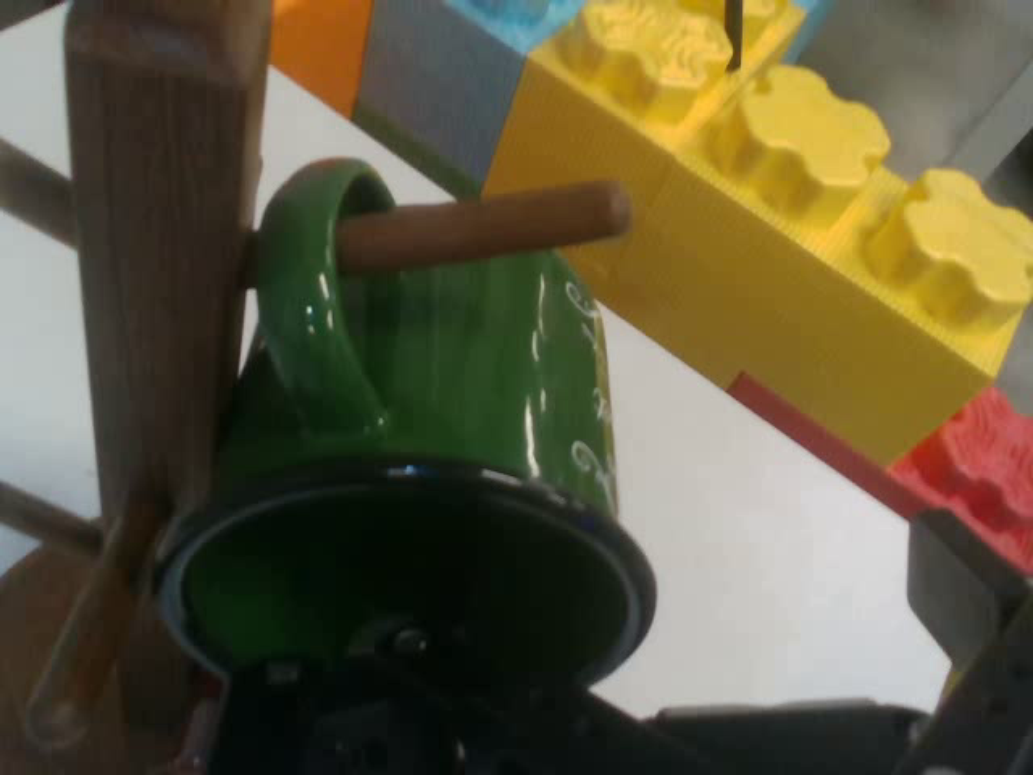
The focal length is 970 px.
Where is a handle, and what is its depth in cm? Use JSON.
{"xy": [302, 326], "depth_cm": 15.5}
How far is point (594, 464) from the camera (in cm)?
18.0
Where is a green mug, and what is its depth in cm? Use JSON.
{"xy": [414, 464], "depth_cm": 15.9}
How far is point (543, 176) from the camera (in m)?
0.858
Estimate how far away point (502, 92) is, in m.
0.821
